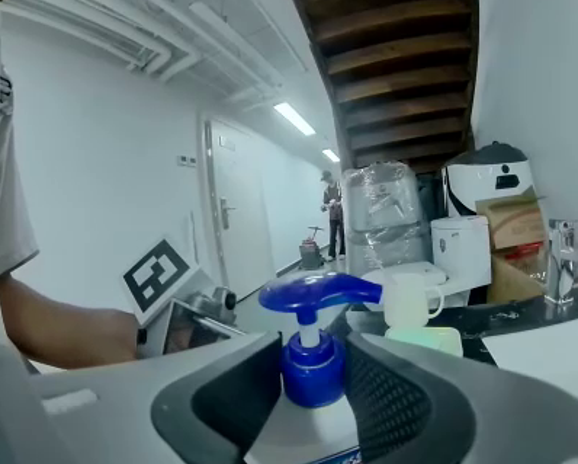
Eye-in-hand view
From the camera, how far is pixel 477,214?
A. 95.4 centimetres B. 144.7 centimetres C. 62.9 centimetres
A. 95.4 centimetres
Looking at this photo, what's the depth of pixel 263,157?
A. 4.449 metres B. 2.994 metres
B. 2.994 metres
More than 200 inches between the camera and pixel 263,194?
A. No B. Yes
A. No
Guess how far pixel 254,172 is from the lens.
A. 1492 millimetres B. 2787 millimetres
B. 2787 millimetres
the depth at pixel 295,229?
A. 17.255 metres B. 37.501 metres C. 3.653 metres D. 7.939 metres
C. 3.653 metres
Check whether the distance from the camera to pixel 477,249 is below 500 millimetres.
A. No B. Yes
A. No
